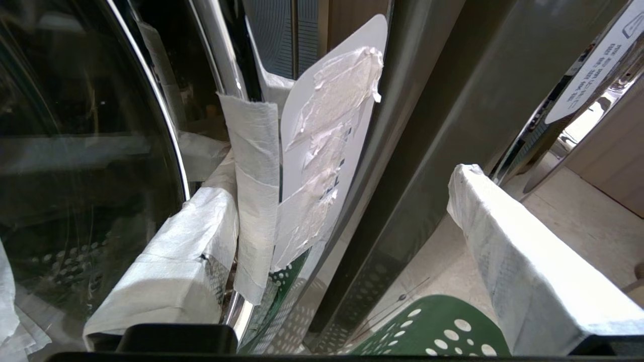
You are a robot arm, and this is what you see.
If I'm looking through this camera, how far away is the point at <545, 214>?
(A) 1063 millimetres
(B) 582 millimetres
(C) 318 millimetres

A

